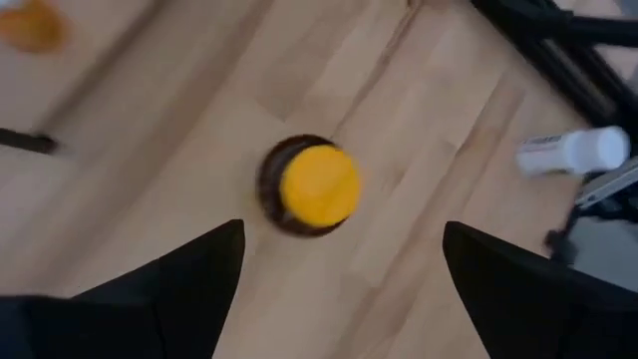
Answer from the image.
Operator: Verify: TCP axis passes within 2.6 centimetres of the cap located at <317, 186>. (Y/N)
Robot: Y.
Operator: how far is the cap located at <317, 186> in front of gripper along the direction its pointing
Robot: The cap located at <317, 186>: 0.075 metres.
